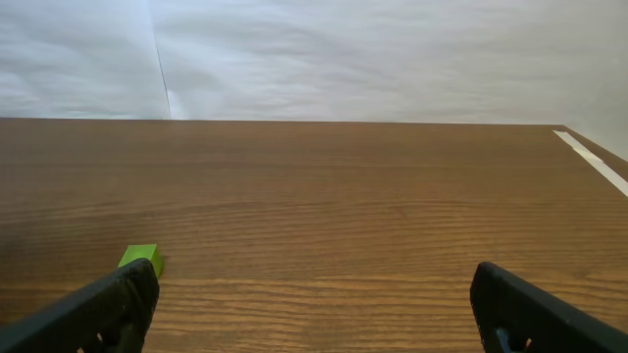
What's the depth of the green cube at <138, 251> in this frame? Give it in cm.
Answer: 30.5 cm
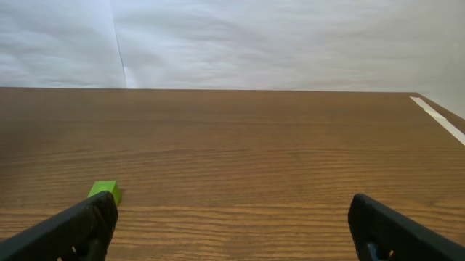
What's the depth of the green cube at <102, 185> in this frame? Give it in cm.
Answer: 30.4 cm
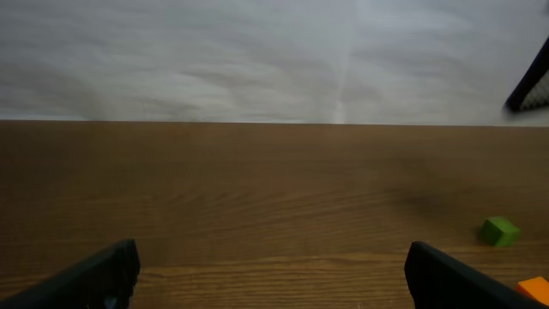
What's the depth of the orange cube at <533, 287> in this frame? Give it in cm.
Answer: 29.5 cm
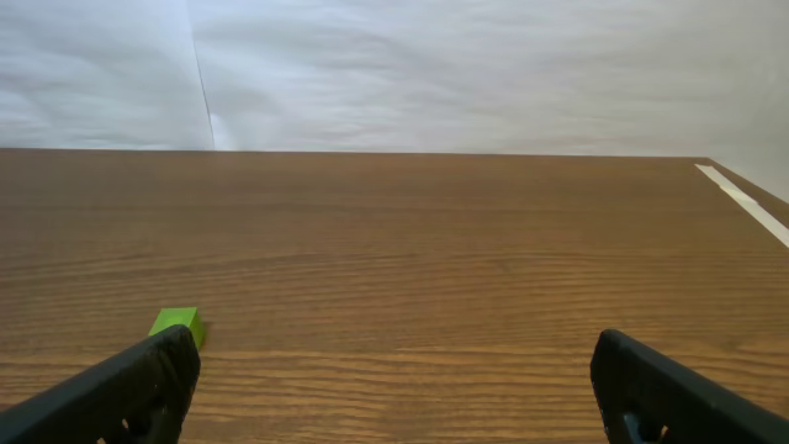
What's the depth of the green cube at <174, 316> in this frame? Give it in cm.
Answer: 30.5 cm
